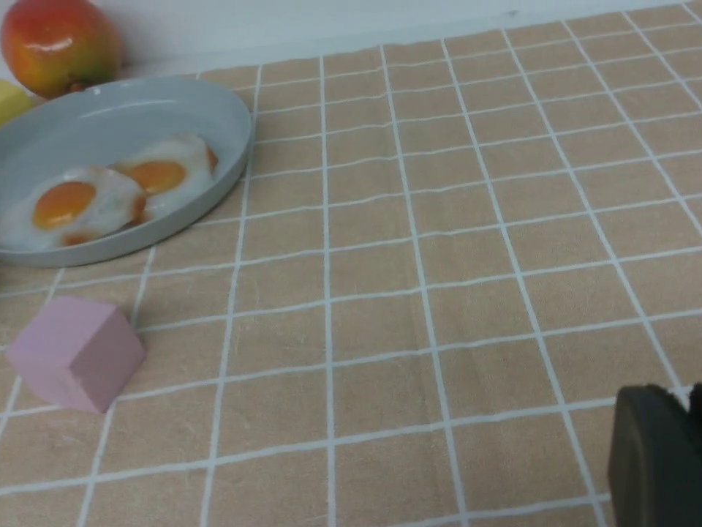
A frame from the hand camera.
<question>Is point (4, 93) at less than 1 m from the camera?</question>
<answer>Yes</answer>
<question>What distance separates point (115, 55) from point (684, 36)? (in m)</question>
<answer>Approx. 0.412 m</answer>
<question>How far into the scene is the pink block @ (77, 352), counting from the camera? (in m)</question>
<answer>Approx. 0.280 m</answer>
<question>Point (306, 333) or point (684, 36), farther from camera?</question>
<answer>Point (684, 36)</answer>
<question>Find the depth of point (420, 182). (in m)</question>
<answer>Approx. 0.384 m</answer>
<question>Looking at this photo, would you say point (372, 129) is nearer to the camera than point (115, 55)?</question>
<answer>Yes</answer>
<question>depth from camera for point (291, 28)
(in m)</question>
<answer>Approx. 0.545 m</answer>
